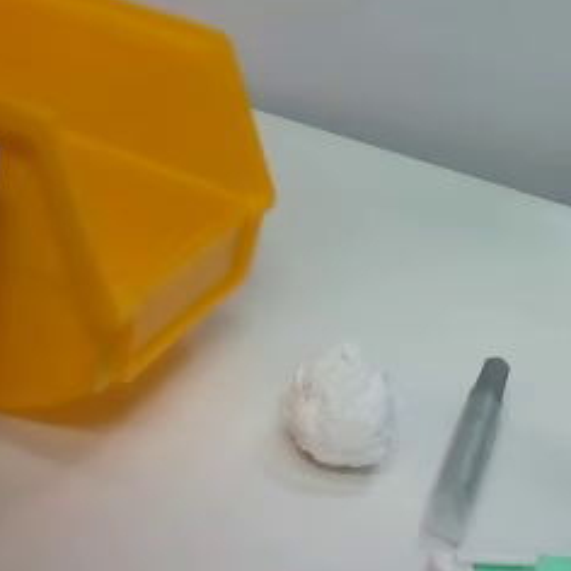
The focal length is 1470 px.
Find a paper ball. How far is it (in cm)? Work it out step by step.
Pixel: (342, 410)
Edges: (338, 347), (338, 470)
Size in the image = 470 - 347 = 123 px
Physical size ≈ 4.5 cm
Distance from the camera = focal length × physical size / size in the image = 1470 × 4.5 / 123 = 53.8 cm
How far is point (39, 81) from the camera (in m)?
0.60
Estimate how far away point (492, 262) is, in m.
0.74
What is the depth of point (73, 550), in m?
0.46
